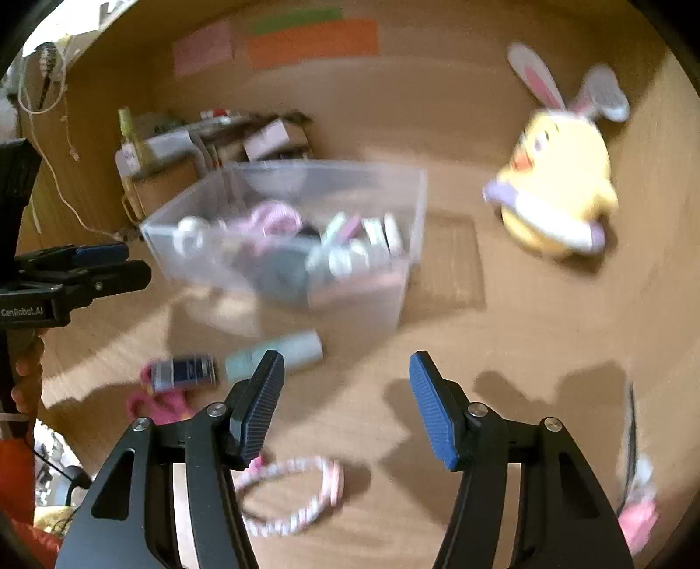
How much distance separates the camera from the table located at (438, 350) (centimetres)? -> approximately 19cm
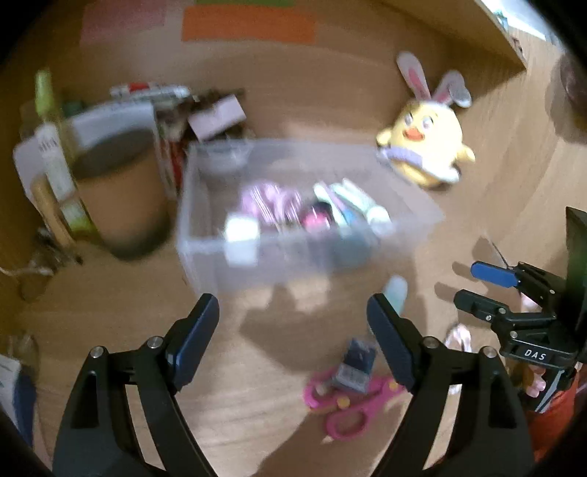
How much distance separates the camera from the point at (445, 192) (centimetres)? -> approximately 42cm
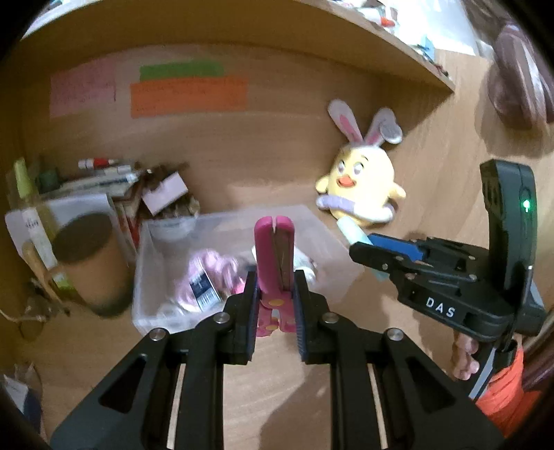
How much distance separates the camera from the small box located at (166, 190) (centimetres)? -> approximately 30cm
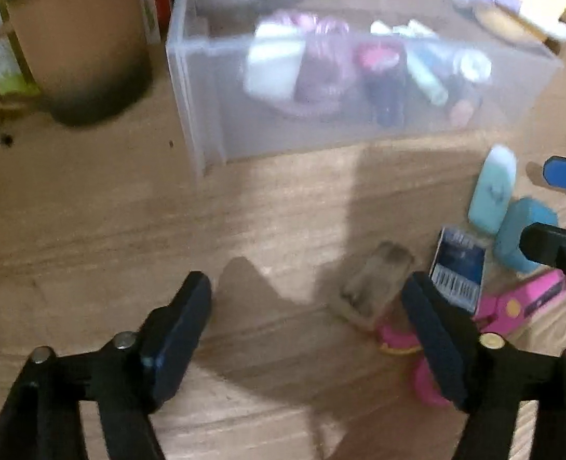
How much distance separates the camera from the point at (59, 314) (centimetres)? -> approximately 13cm
